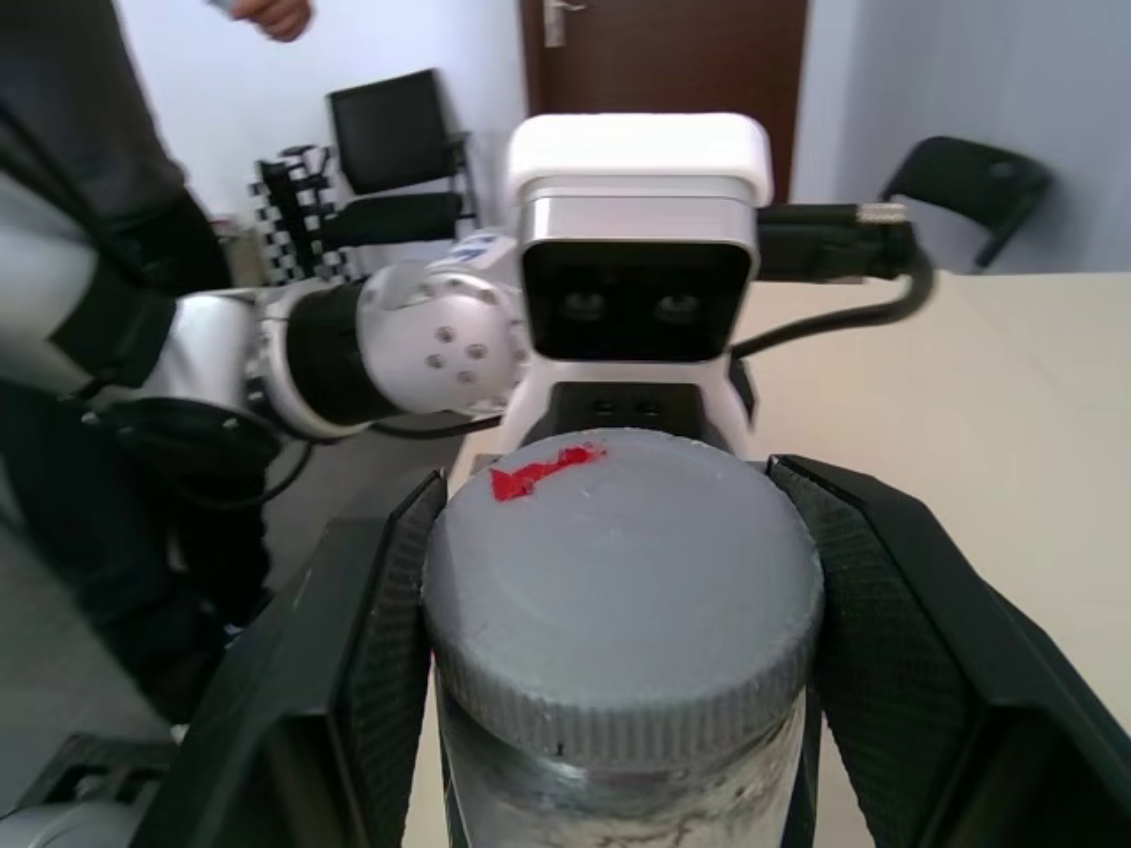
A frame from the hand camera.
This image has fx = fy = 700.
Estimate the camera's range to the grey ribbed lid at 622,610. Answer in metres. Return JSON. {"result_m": 0.074}
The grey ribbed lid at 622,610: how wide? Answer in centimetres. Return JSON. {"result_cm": 4.4}
